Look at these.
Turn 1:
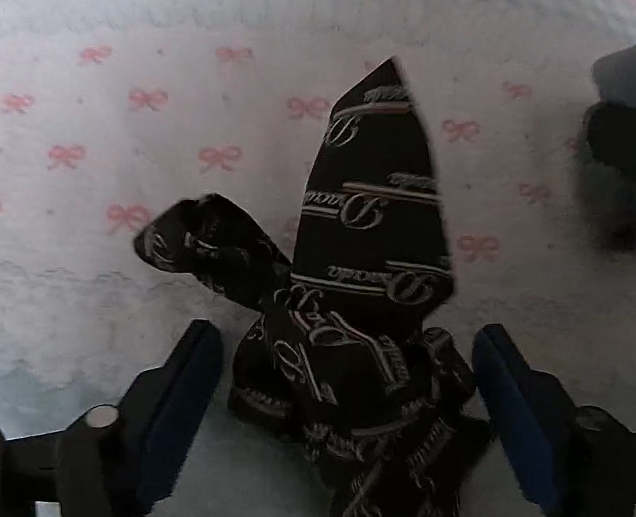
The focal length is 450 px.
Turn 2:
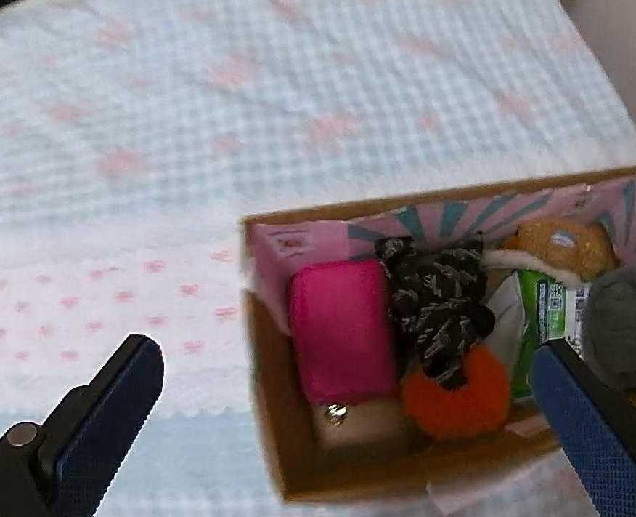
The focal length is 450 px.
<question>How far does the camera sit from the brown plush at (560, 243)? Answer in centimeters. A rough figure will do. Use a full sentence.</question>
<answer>The camera sees the brown plush at (560, 243) at a depth of 29cm.</answer>
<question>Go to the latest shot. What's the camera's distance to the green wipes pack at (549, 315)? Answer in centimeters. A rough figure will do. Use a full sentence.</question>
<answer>Looking through the camera, the green wipes pack at (549, 315) is about 29cm away.</answer>
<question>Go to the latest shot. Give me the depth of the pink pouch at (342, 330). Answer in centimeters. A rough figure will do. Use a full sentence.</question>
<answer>The camera's distance to the pink pouch at (342, 330) comes out to 29cm.</answer>
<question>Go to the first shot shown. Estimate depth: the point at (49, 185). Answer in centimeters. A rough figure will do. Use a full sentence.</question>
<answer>The z-distance from the camera to the point at (49, 185) is 13cm.</answer>
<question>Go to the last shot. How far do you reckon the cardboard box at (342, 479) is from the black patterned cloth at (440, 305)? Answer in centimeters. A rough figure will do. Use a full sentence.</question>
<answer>The cardboard box at (342, 479) and the black patterned cloth at (440, 305) sit about 13cm from each other.</answer>
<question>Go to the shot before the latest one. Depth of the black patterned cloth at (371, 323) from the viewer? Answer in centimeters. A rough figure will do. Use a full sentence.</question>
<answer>The range from the camera to the black patterned cloth at (371, 323) is 9cm.</answer>
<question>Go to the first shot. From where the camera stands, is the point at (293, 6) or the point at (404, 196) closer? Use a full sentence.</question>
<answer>In the comparison between the point at (293, 6) and the point at (404, 196), the closer to the camera is the point at (404, 196).</answer>
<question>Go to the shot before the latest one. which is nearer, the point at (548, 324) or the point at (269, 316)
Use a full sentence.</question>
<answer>Weighing the point at (548, 324) against the point at (269, 316) for camera distance, the nearer is the point at (269, 316).</answer>
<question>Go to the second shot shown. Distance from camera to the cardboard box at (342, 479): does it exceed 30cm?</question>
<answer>no</answer>
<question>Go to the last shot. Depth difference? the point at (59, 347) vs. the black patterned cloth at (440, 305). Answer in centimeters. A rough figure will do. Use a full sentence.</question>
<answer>With the black patterned cloth at (440, 305) set to zero depth, the point at (59, 347) sits at 6cm.</answer>
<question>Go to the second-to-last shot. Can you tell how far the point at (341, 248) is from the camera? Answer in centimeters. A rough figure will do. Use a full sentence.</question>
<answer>The z-distance from the camera to the point at (341, 248) is 9cm.</answer>
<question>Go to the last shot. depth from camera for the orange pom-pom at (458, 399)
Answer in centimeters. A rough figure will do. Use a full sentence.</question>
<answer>The z-distance from the camera to the orange pom-pom at (458, 399) is 26cm.</answer>
